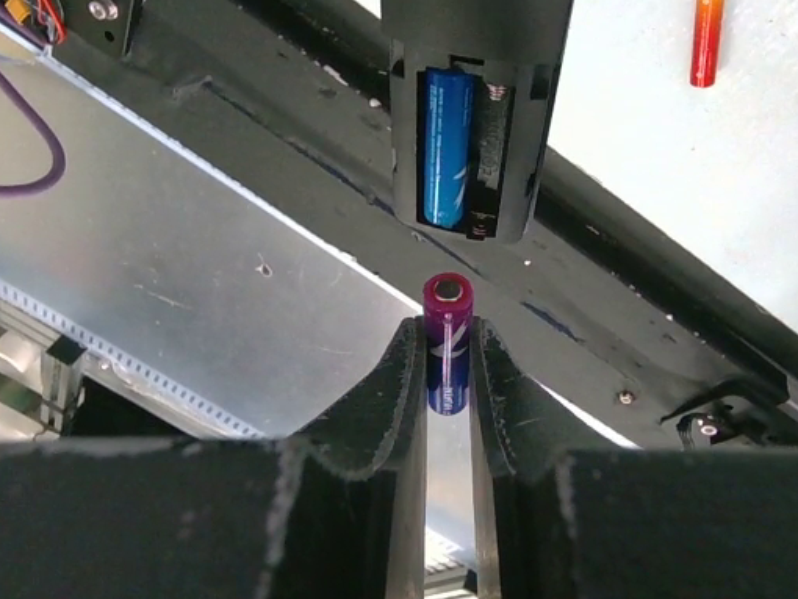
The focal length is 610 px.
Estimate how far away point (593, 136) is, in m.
0.304
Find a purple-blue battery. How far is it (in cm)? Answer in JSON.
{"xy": [446, 296], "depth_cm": 13.1}
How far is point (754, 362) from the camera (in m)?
0.379
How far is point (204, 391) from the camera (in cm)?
65.2
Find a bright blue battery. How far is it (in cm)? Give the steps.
Position in the image: (451, 86)
Opposite edges: (426, 148), (468, 149)
Apparent size = √((468 - 426)² + (149 - 148)²) = 42 px
Real size ≈ 1.0 cm
Distance from the camera = focal length × real size / apparent size = 610 × 1.0 / 42 = 14.5 cm
